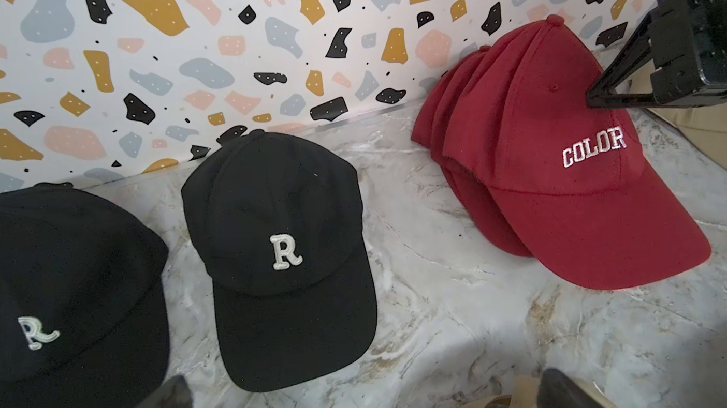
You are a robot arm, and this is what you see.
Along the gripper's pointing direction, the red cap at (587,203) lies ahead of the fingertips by 0.21 metres.
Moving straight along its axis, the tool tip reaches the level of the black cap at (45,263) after 0.18 metres.
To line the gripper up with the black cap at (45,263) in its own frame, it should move 0.28 metres left and 0.10 metres down.
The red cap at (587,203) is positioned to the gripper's right.
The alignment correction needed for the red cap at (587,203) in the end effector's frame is 0.20 metres right and 0.06 metres down.
